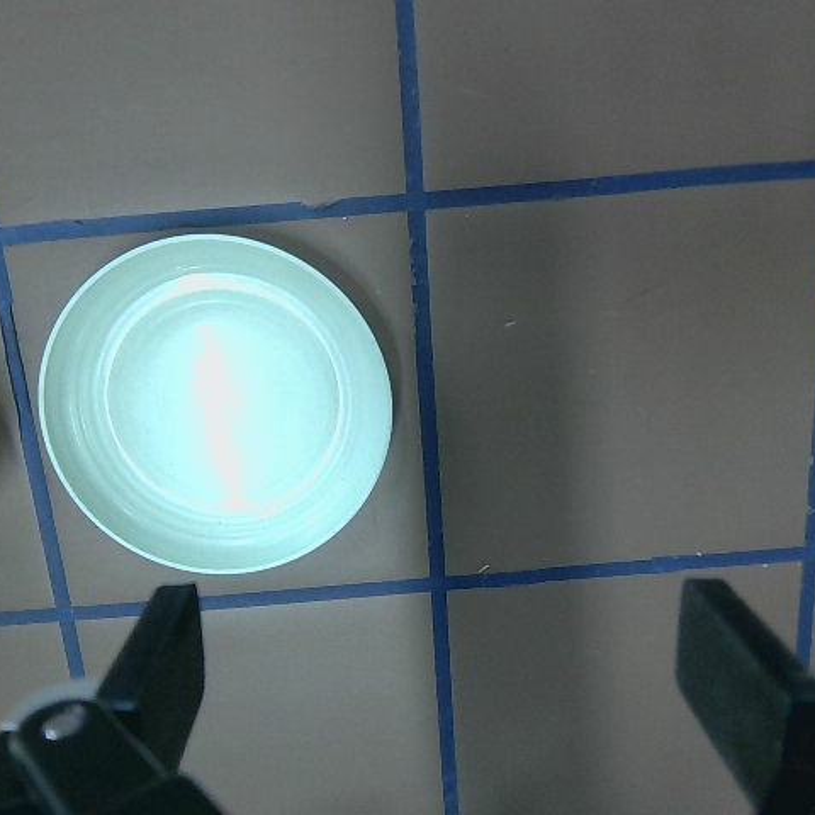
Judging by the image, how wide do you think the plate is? 20 cm
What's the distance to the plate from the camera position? 46 cm
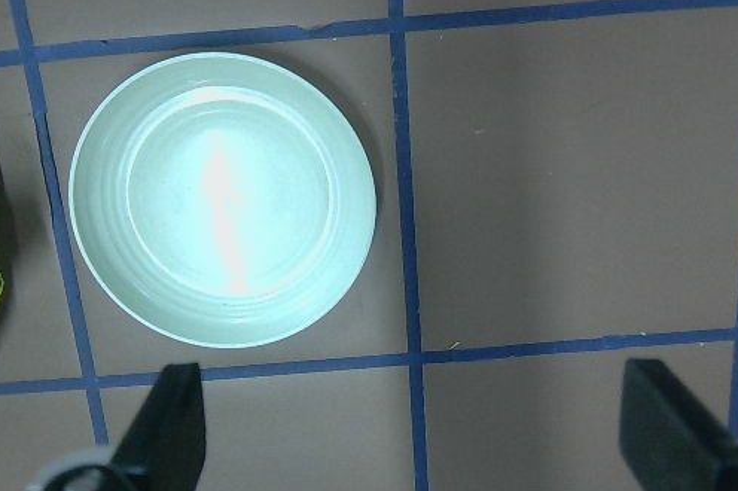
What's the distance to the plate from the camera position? 47 cm
